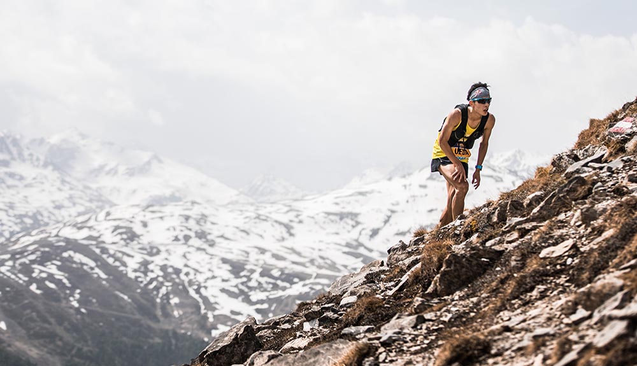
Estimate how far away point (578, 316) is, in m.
6.188
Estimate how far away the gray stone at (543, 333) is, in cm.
628.9
